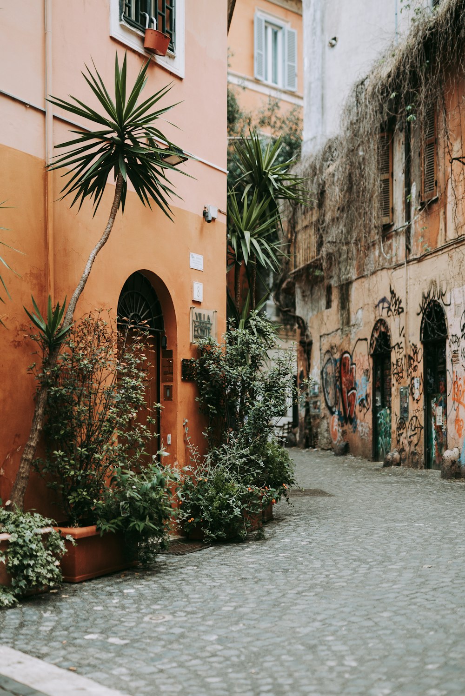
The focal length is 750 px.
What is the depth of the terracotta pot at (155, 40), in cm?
832.8
